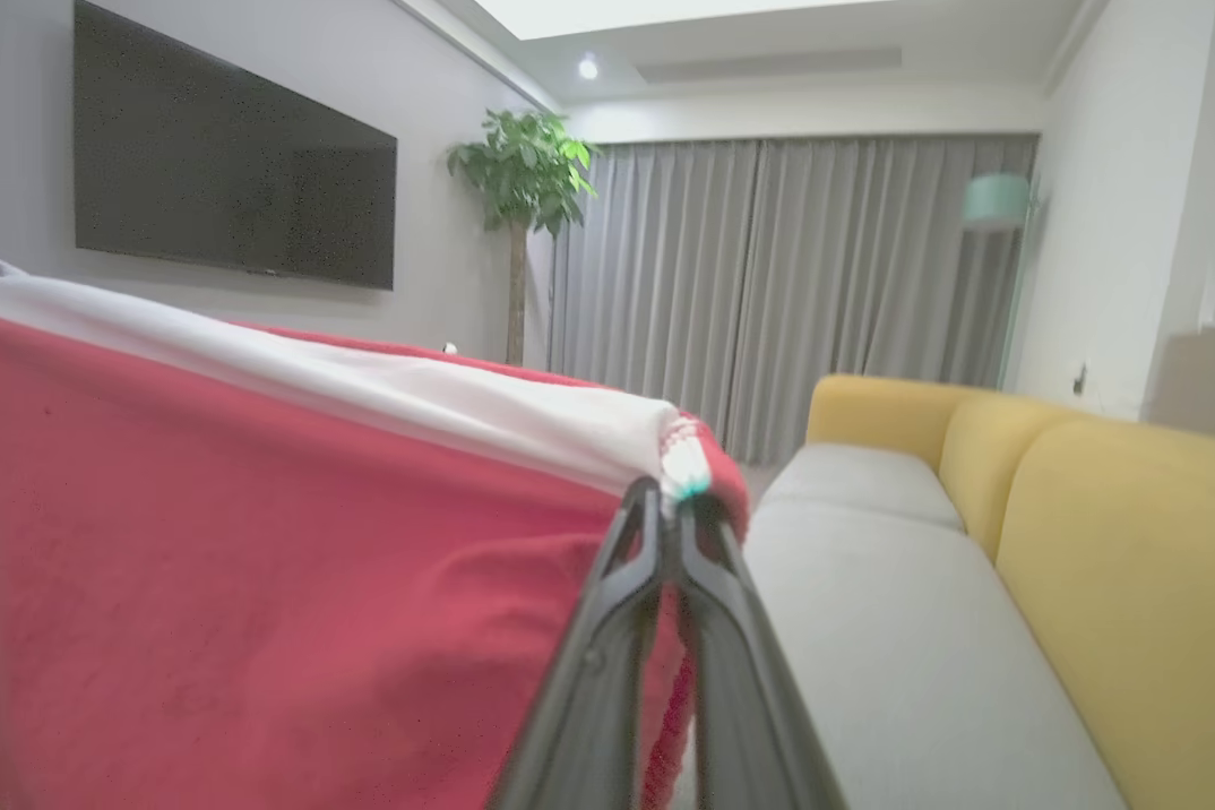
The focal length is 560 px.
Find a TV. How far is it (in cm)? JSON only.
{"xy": [233, 178], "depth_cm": 197.0}
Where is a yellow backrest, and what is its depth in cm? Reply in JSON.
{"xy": [1192, 565], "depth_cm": 57.0}
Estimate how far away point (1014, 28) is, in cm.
258.0
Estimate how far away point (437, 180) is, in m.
2.95
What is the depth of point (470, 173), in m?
3.10
